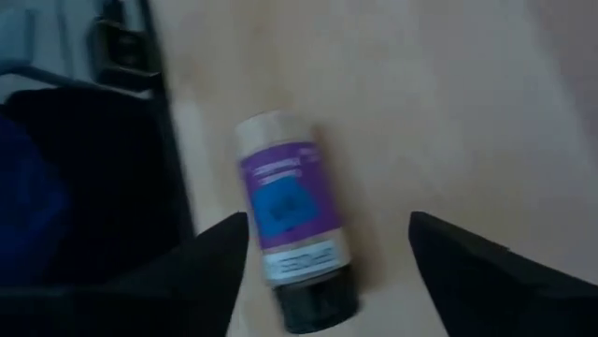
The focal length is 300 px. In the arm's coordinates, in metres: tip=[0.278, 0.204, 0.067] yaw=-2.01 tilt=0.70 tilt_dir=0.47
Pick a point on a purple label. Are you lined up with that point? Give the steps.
Purple label: pixel (291, 201)
Where the gripper would land if it went straight down: (391, 209)
Gap right in the picture: about -0.037 m
Gap up in the picture: about 0.005 m
Picture right, in the arm's axes = (cos(yaw), sin(yaw)) = (cos(-2.01), sin(-2.01)) = (-0.425, -0.905)
Picture up, in the arm's axes = (-sin(yaw), cos(yaw)) = (0.905, -0.425)
Move = gap right * picture right + gap up * picture up = -0.037 * (-0.425, -0.905) + 0.005 * (0.905, -0.425) = (0.020, 0.031) m
New position = tip + move = (0.278, 0.204) + (0.020, 0.031) = (0.298, 0.235) m
Distance to move = sqrt(0.020^2 + 0.031^2) = 0.037 m
Lined up (within 0.02 m)? 0.037 >= 0.02, so no
